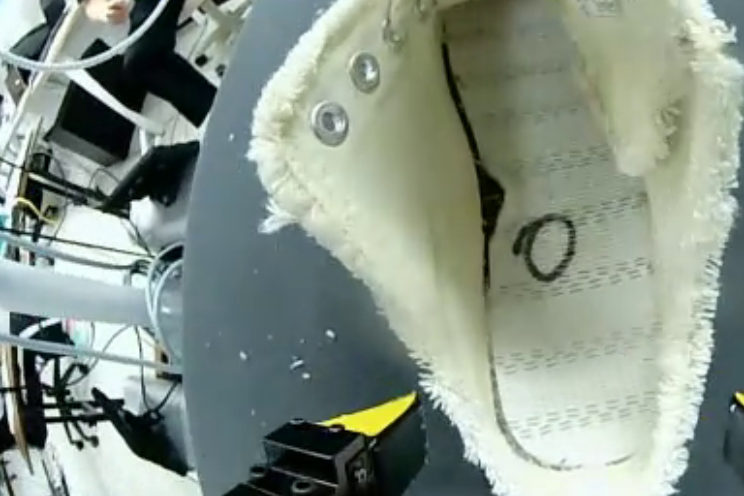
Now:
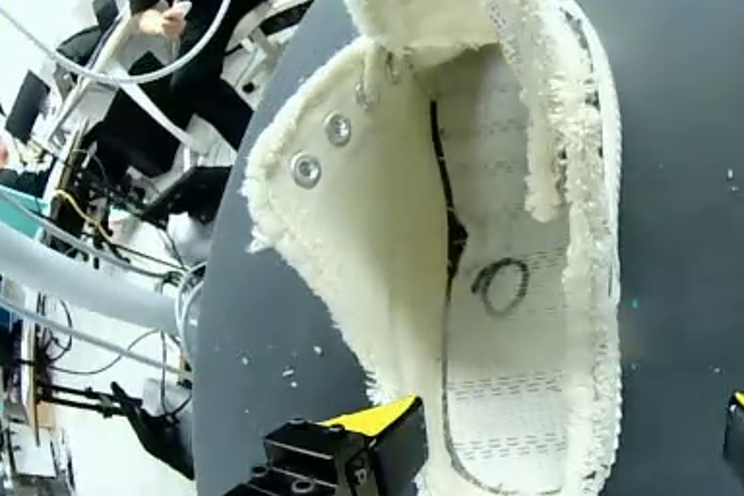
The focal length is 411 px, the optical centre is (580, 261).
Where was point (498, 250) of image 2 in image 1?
[539, 206]
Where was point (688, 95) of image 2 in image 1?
hidden
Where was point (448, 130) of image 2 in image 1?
[465, 77]
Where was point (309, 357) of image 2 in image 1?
[320, 344]
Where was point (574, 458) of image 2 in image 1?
[666, 427]
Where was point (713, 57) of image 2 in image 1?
[733, 5]
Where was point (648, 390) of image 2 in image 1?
hidden
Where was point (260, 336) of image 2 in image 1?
[257, 327]
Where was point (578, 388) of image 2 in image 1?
[676, 354]
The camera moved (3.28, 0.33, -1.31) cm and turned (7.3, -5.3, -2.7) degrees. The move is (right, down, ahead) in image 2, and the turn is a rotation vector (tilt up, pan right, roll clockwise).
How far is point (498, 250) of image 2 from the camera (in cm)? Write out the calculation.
Match in image 1: (539, 206)
Lens distortion: small
Corrected for the turn = (539, 206) rotated by (-7.3, 5.3, 2.7) degrees = (579, 258)
Parallax in x = 579 - 498 = 81 px
Pixels from centre = 579 - 580 = -1 px
Depth = (focal length * move right - pixels from centre * move ahead) / parallax = (411 * 3.28 - (-1) * (-1.31)) / 81 = (1348.08 - 1.31) / 81 = 1346.77 / 81 = 16.6 cm
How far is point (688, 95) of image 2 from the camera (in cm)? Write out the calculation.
Match in image 1: hidden, so can't triangulate
Estimated depth ~ 20.0 cm
